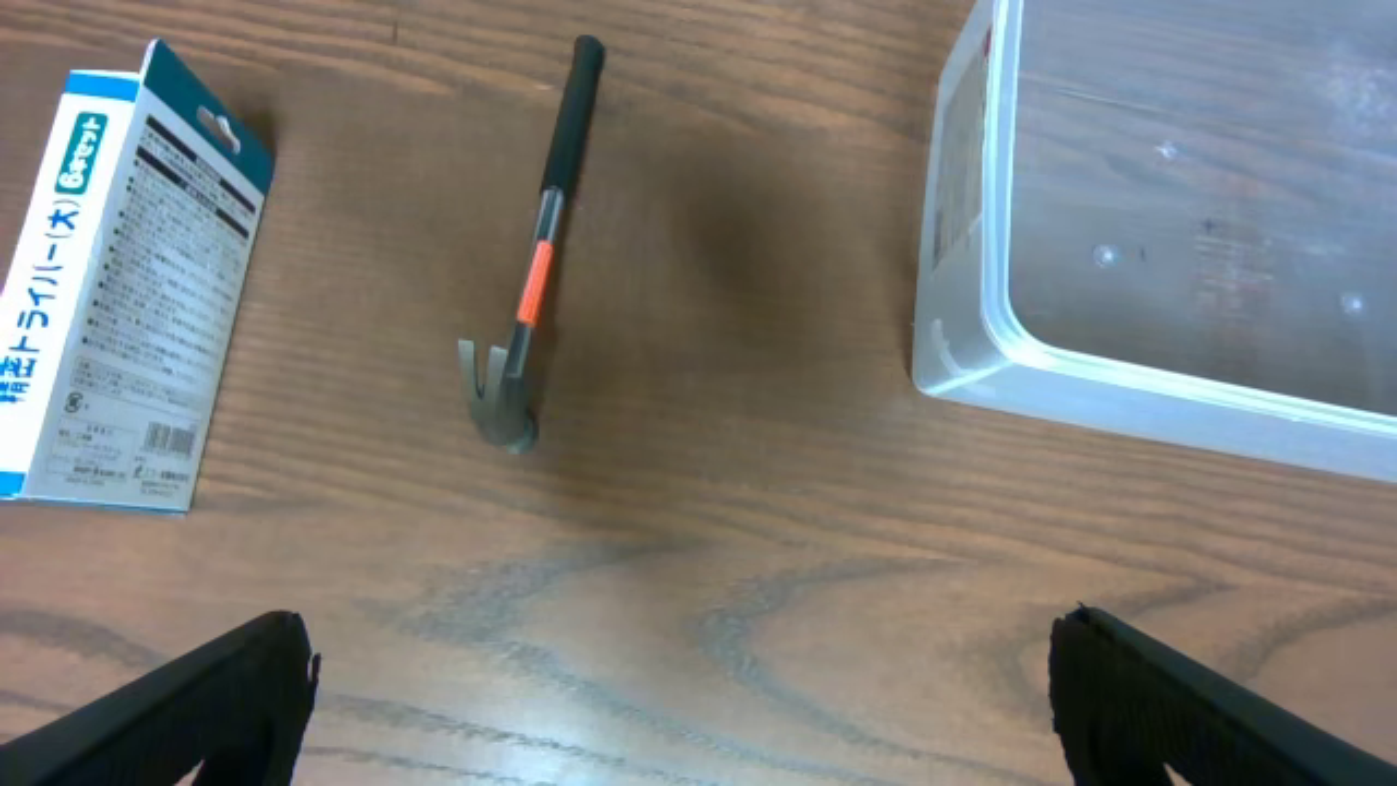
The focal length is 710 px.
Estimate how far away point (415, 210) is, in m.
0.297
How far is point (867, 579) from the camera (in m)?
0.280
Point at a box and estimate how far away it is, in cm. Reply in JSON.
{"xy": [127, 269], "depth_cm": 22.2}
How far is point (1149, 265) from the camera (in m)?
0.320
